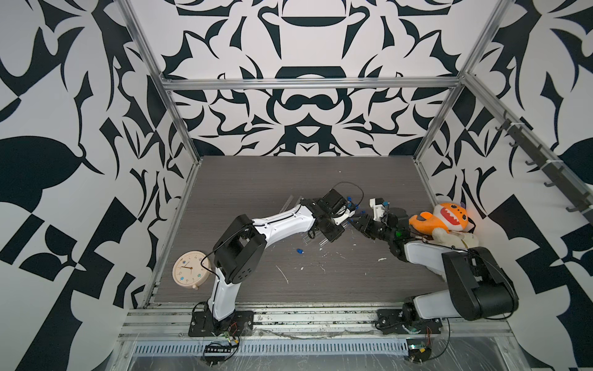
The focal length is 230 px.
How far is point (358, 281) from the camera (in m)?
0.84
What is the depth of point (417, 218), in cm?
98.3
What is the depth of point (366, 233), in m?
0.81
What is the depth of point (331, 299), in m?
0.81
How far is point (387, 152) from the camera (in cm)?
128.8
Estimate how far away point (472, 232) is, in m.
0.90
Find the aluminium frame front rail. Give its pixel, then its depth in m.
(363, 322), 0.763 m
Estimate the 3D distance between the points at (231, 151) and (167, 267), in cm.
63.5
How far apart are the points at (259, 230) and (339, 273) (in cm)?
47.7
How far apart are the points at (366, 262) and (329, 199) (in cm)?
34.0
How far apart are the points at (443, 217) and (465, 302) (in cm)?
54.4
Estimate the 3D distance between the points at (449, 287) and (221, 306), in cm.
53.2
